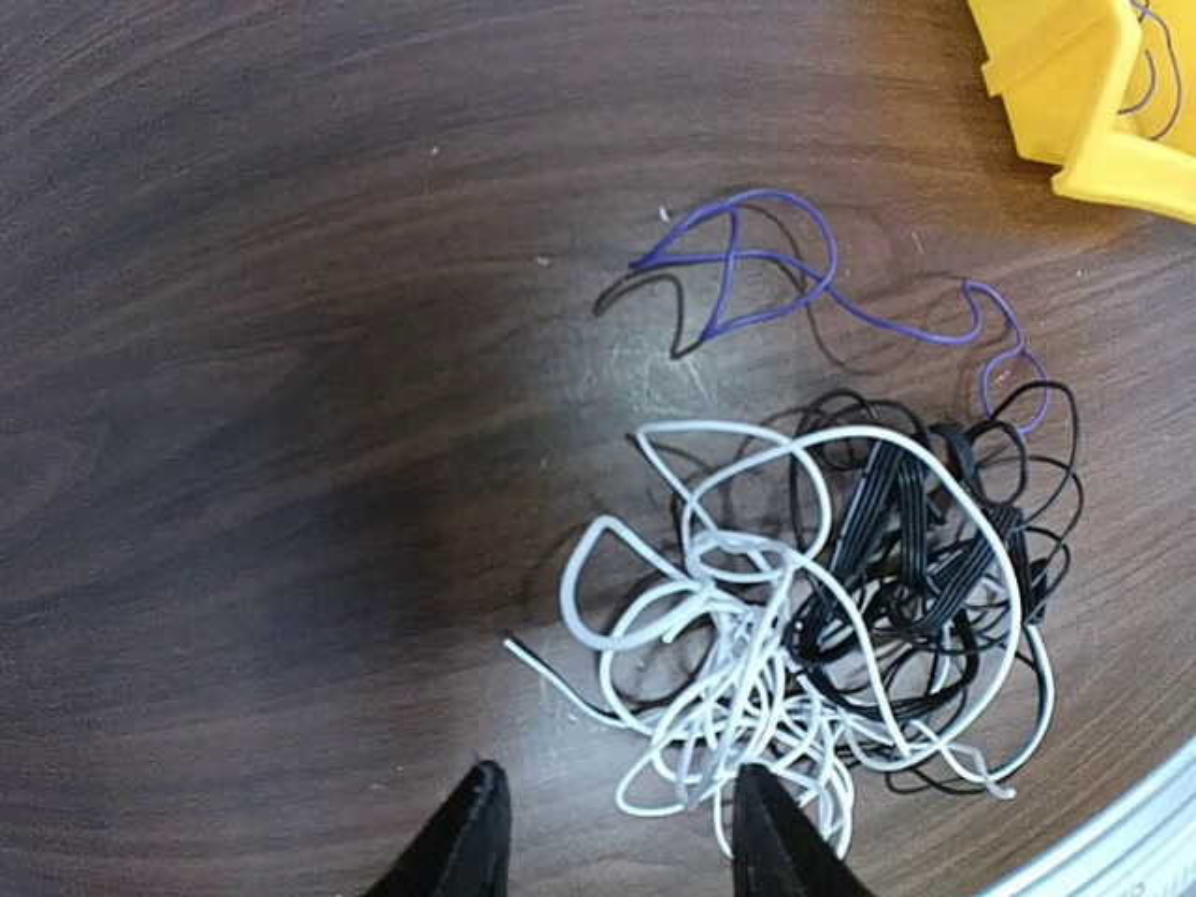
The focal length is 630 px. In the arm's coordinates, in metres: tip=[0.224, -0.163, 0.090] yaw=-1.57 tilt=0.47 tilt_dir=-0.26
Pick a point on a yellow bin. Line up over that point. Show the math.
Yellow bin: at (1069, 70)
Going straight down, the gripper lands at: (584, 659)
Error right in the image ≈ 0.159 m
Error up in the image ≈ 0.191 m
Image right, in the arm's axes = (cos(yaw), sin(yaw)) = (cos(-1.57), sin(-1.57)) = (0.001, -1.000)
Image up, in the arm's axes = (-sin(yaw), cos(yaw)) = (1.000, 0.001)
Move = error right · image right + error up · image up = 0.159 · (0.001, -1.000) + 0.191 · (1.000, 0.001) = (0.191, -0.159) m
New position = tip + move = (0.224, -0.163) + (0.191, -0.159) = (0.415, -0.322) m
Length of the move = √(0.191² + (-0.159)²) = 0.249 m
Lined up before the move (within 0.02 m)? 0.249 ≥ 0.02, so no
